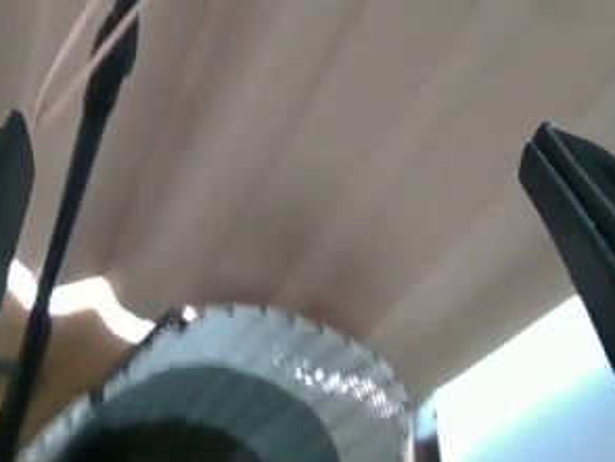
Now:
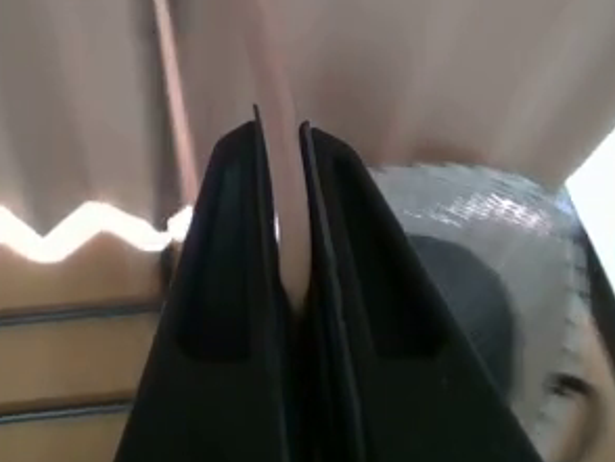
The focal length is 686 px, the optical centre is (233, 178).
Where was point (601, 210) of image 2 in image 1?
[460, 426]
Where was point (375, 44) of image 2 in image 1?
[303, 198]
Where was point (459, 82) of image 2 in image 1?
[368, 260]
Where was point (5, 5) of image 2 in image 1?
out of view
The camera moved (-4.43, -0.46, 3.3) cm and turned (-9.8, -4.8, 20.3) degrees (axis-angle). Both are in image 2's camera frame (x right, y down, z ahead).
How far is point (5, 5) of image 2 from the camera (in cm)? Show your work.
Same point in image 1: out of view, so can't triangulate
Estimated depth ~ 82.6 cm
